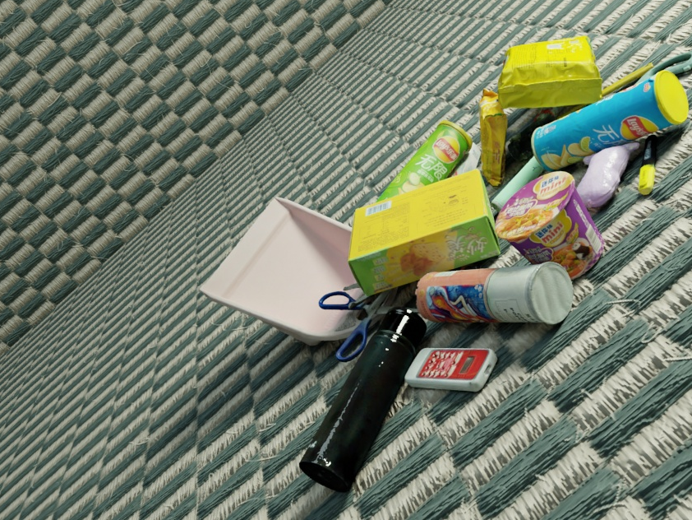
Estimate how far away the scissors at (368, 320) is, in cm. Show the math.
Edges: (319, 298), (406, 298)
Real size across the line of sight ≈ 12.9 cm
Size in pixels = 406 - 319 = 87 px
Focal length ≈ 750 px
Depth = focal length * real size / size in pixels = 750 * 12.9 / 87 = 111.2 cm
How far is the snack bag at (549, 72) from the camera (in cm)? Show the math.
Edges: (497, 90), (602, 81)
Real size across the line of sight ≈ 16.9 cm
Size in pixels = sqrt((602 - 497)^2 + (90 - 81)^2) = 105 px
Depth = focal length * real size / size in pixels = 750 * 16.9 / 105 = 120.7 cm
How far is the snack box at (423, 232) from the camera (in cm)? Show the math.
Edges: (348, 255), (491, 210)
Real size across the line of sight ≈ 22.2 cm
Size in pixels = sqrt((491 - 348)^2 + (255 - 210)^2) = 150 px
Depth = focal length * real size / size in pixels = 750 * 22.2 / 150 = 111.0 cm
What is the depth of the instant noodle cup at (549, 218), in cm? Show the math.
Edges: (528, 182), (575, 279)
Real size across the line of sight ≈ 12.9 cm
Size in pixels = sqrt((575 - 528)^2 + (279 - 182)^2) = 108 px
Depth = focal length * real size / size in pixels = 750 * 12.9 / 108 = 89.6 cm
